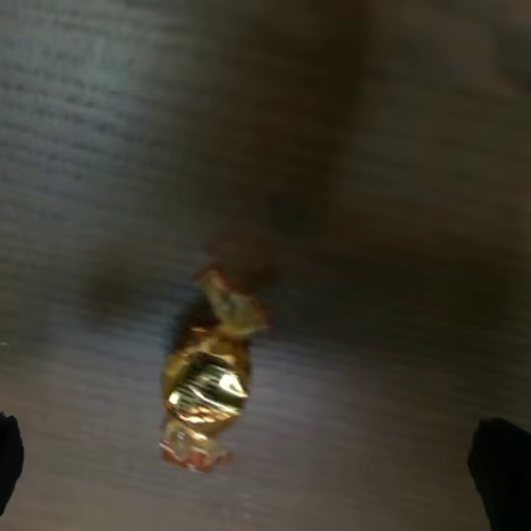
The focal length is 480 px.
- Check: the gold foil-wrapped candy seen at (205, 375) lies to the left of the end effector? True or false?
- True.
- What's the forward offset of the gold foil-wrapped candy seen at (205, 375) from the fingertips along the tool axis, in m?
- Approximately 0.013 metres.
